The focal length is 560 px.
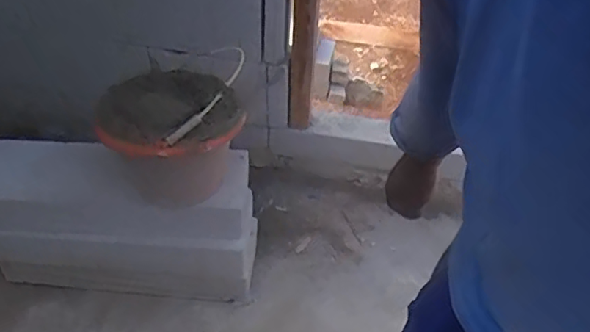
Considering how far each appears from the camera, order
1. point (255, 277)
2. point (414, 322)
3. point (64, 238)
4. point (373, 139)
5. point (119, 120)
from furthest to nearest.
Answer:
point (373, 139)
point (255, 277)
point (64, 238)
point (119, 120)
point (414, 322)

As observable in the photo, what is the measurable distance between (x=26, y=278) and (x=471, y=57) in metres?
1.286

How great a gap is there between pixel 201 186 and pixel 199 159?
8.6 cm

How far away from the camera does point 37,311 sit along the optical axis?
50.62 inches

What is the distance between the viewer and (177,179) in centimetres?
105.7

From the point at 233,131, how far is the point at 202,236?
0.871 ft

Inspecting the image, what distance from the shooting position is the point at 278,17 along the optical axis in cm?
130.7

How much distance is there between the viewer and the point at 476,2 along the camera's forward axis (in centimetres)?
27.7

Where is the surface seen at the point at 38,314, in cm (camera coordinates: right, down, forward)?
(-58.6, 33.8, 128.5)

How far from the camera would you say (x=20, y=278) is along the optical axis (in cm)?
131.7

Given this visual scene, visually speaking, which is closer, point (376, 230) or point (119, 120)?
point (119, 120)

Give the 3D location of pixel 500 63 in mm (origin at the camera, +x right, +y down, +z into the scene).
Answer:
(97, -48, 266)

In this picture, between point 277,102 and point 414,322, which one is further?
point 277,102

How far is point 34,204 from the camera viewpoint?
3.928ft

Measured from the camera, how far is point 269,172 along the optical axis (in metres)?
1.577

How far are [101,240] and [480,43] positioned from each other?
1074 millimetres

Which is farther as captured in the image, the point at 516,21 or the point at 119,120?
the point at 119,120

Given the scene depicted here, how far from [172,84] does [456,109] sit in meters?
0.922

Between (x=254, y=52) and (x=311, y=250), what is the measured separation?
52.3cm

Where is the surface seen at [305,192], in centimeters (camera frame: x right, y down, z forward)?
(3.0, 7.5, 157.7)

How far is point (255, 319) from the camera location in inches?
51.09

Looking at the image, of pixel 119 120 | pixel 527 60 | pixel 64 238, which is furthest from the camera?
pixel 64 238

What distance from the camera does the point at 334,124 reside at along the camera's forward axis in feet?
4.981
